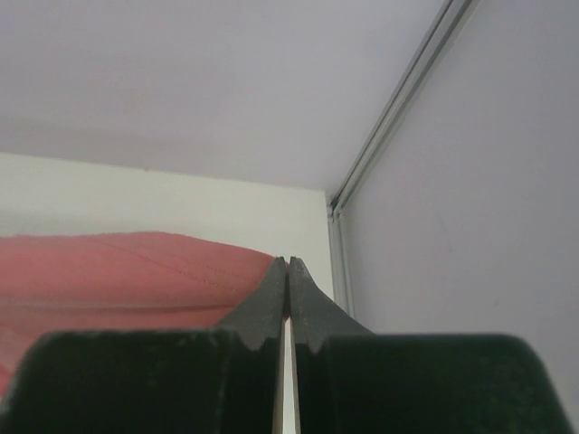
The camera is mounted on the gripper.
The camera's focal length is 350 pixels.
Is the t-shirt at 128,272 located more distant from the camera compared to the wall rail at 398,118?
nope
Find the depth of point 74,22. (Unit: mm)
About 486 mm from the camera.
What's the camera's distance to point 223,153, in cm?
It's roughly 71.7 cm from the lens.
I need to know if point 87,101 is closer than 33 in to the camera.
yep
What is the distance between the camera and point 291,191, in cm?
Looks like 80.8 cm.
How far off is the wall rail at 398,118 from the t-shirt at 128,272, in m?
Approximately 0.592 m.
